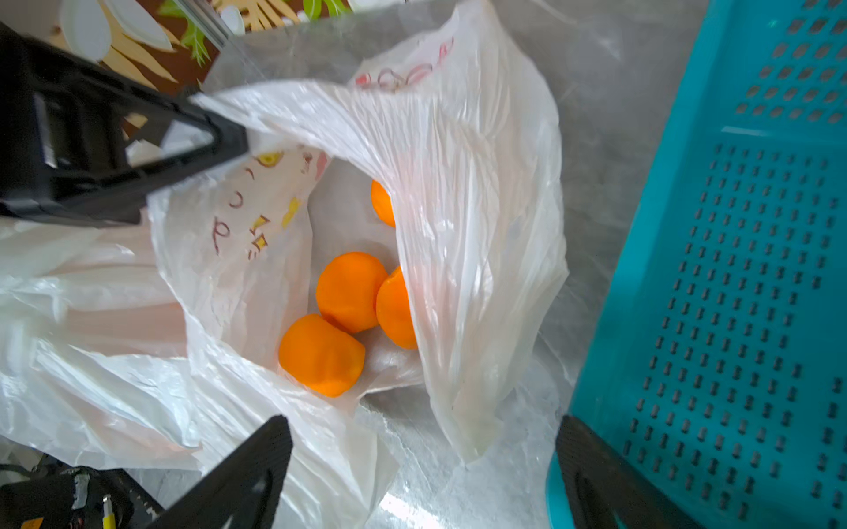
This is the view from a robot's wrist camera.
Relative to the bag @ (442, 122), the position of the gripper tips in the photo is lower.
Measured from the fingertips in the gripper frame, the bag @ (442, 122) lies 0.4 in to the right, 3.2 in up and 4.0 in forward.
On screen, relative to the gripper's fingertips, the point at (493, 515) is lower.
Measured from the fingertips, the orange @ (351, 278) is 7.7 in away.
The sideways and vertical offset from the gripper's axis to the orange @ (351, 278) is 2.7 in to the left and 1.8 in down.
